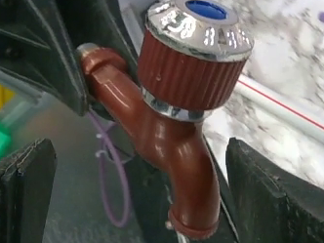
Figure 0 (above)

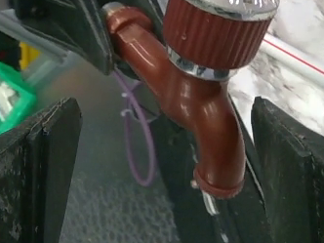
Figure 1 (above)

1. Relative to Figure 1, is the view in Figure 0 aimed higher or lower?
Higher.
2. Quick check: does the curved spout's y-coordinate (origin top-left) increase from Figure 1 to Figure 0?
Yes.
